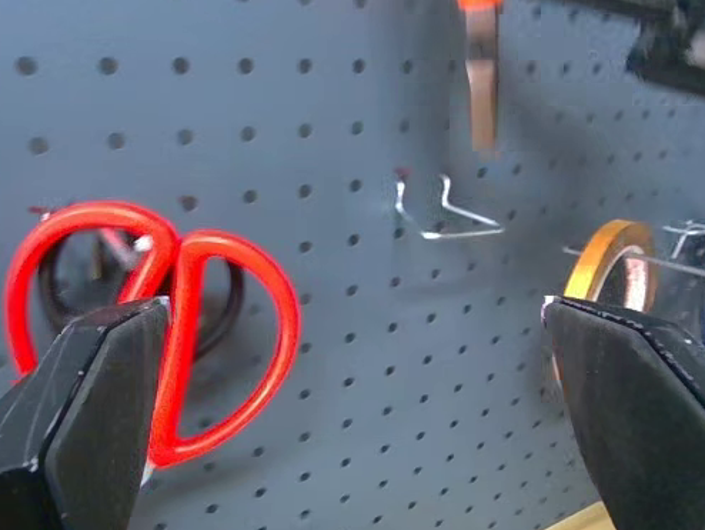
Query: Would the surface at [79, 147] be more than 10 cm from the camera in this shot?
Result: yes
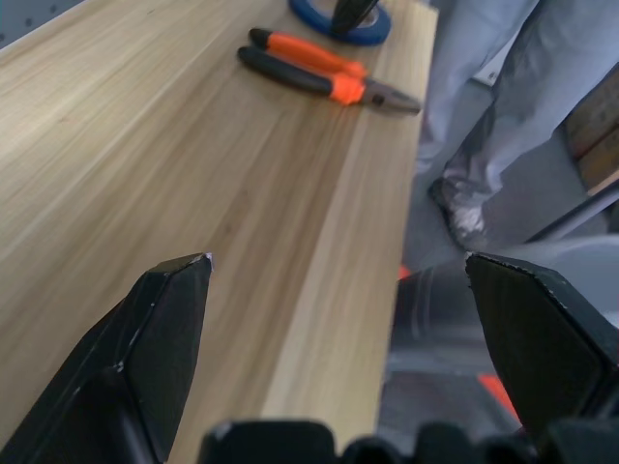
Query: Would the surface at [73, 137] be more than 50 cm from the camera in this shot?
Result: no
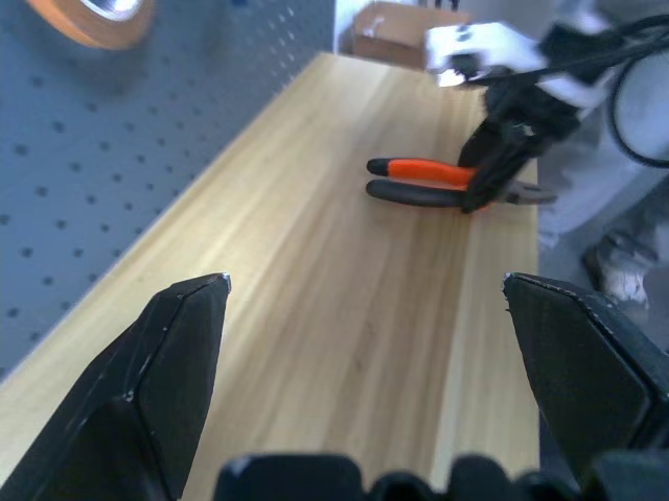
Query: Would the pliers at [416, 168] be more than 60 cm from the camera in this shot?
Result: no
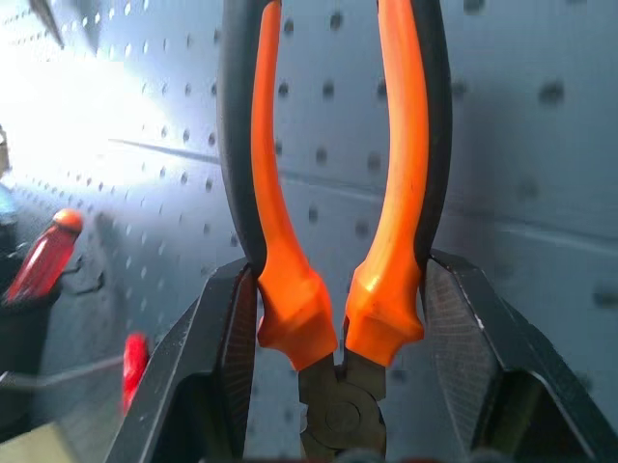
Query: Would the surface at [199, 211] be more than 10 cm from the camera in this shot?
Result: yes
